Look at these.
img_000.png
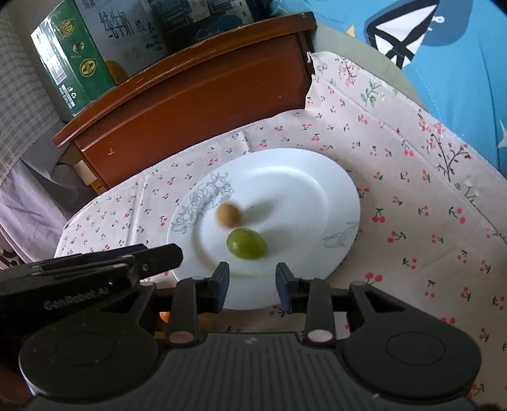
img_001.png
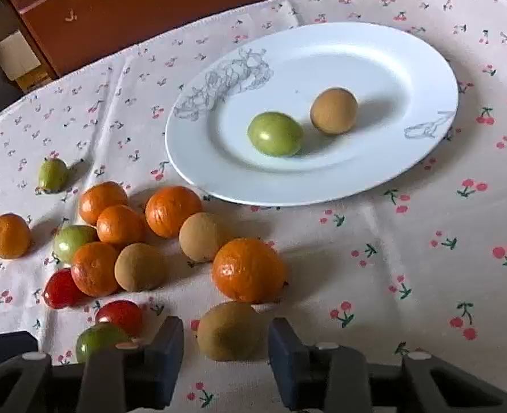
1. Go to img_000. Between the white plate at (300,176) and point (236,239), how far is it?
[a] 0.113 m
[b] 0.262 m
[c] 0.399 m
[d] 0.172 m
[a] 0.113 m
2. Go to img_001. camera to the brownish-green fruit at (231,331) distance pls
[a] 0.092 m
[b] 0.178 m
[b] 0.178 m
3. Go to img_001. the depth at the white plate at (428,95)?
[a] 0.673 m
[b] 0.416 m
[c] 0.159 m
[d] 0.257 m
[d] 0.257 m
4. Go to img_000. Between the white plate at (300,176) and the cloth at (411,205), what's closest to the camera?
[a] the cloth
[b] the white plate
[a] the cloth
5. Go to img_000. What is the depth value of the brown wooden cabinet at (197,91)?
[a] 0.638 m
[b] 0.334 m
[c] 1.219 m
[b] 0.334 m
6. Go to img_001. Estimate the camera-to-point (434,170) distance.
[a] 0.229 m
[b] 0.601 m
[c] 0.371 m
[a] 0.229 m
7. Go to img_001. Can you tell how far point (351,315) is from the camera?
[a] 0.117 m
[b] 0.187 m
[b] 0.187 m
